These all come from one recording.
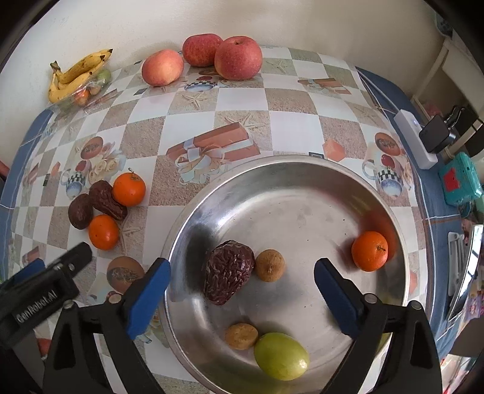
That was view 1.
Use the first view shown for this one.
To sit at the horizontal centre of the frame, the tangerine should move left.
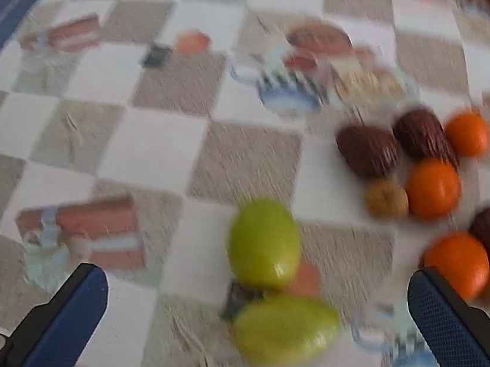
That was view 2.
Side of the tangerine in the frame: right.
